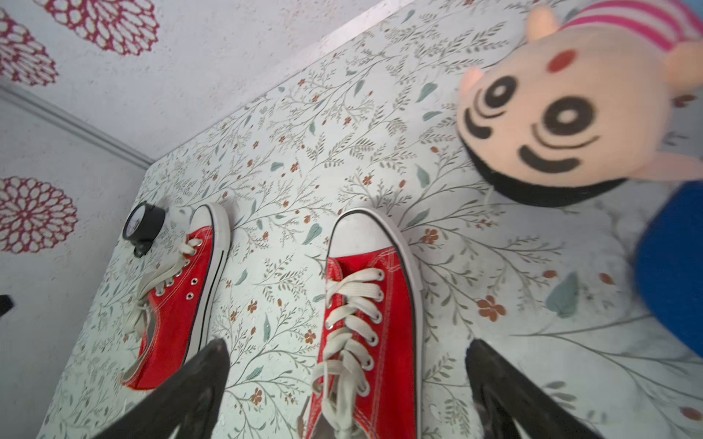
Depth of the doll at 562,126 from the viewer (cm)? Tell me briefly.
The camera is 14 centimeters from the doll at 562,126.

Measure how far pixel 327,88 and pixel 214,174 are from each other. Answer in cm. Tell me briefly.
30 centimeters

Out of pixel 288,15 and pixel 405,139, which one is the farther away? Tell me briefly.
It's pixel 288,15.

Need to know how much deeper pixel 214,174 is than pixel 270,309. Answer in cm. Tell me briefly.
Roughly 22 centimeters farther from the camera.

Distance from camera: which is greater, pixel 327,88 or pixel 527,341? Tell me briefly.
pixel 327,88

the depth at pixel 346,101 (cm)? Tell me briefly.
The camera is 39 centimeters from pixel 346,101.

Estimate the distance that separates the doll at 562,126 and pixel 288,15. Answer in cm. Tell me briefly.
Around 51 centimeters, point to point.

